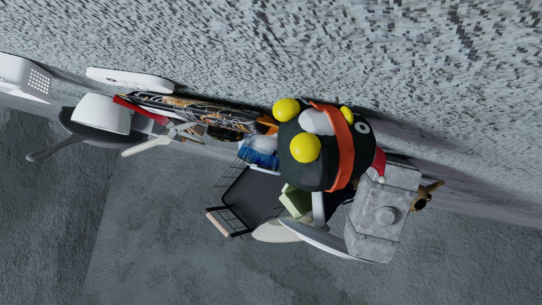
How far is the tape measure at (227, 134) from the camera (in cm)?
76.7
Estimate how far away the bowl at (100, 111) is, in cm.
81.0
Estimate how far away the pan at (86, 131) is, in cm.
84.2
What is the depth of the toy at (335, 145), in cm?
42.4
